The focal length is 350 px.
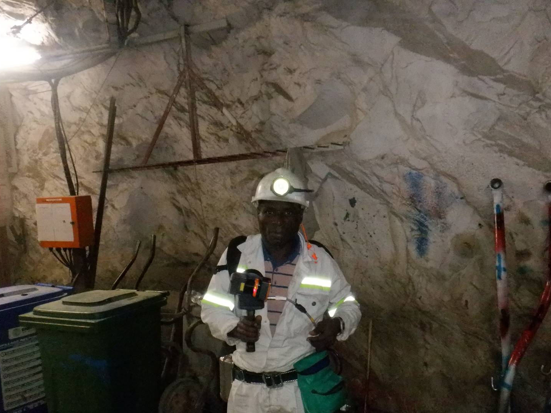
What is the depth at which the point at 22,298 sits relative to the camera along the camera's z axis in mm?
2954

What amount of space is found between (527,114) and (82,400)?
3.73 metres

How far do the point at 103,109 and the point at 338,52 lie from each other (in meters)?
3.11

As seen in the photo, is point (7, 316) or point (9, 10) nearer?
point (7, 316)

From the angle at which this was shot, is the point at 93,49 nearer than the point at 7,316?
No

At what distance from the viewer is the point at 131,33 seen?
3701 mm

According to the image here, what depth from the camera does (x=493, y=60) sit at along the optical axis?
2.44 metres

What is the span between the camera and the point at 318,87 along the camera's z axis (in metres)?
3.12

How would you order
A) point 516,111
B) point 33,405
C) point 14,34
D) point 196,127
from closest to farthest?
point 516,111 < point 33,405 < point 196,127 < point 14,34

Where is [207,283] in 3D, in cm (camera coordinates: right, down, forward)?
(-87, 98, 450)

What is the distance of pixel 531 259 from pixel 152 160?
13.2 feet

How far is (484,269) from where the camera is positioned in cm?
265

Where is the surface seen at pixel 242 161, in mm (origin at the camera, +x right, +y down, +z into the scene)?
(-356, -480, 3737)

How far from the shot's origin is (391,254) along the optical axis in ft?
10.0

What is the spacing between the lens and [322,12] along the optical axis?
2.96m

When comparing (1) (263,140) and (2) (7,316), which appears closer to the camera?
(2) (7,316)

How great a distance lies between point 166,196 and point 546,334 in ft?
13.3

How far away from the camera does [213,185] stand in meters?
4.03

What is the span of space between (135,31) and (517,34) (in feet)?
12.0

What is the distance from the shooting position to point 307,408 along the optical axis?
2111 mm

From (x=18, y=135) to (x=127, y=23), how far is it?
3057 mm

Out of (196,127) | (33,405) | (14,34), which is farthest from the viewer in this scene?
(14,34)

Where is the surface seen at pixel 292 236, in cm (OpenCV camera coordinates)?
(11, 20, 233)
